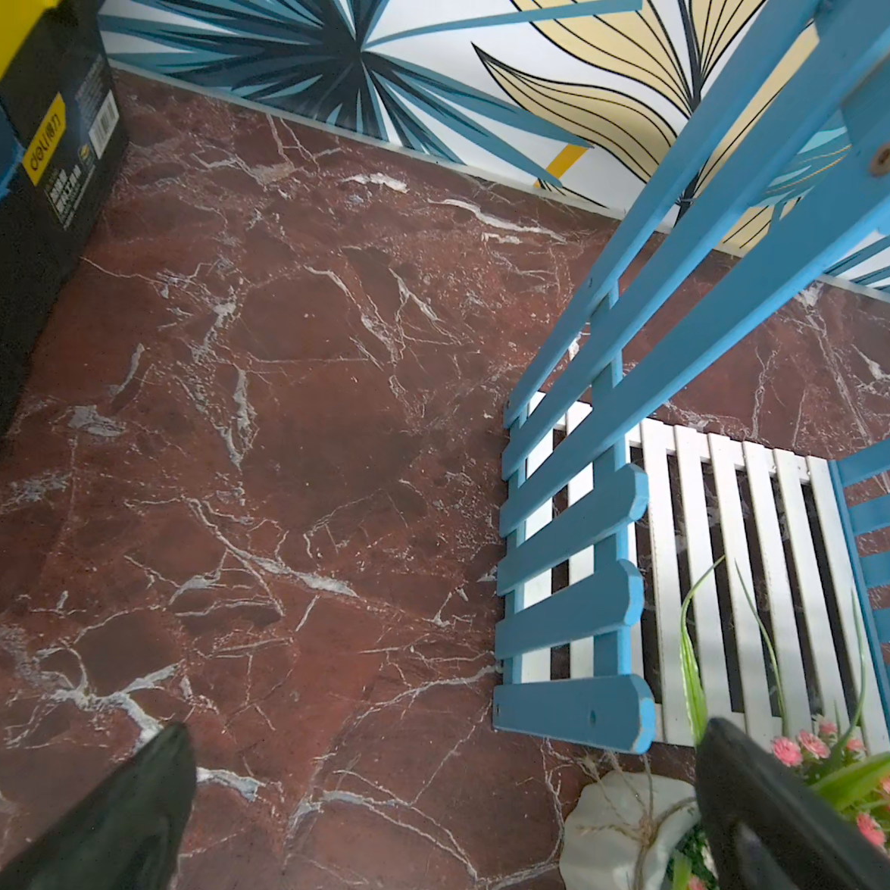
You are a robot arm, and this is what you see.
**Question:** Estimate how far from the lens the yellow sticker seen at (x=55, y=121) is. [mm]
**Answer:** 291

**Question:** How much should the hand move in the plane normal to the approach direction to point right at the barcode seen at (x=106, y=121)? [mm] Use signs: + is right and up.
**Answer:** -229, +120

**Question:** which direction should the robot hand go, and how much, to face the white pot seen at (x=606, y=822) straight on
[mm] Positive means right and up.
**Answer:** +84, -191

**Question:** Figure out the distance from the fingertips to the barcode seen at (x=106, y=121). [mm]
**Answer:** 427

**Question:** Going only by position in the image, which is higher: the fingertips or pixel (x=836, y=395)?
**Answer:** pixel (x=836, y=395)

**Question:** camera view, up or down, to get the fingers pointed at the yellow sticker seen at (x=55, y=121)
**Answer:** up

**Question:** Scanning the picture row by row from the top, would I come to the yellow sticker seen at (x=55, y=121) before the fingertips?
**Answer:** yes

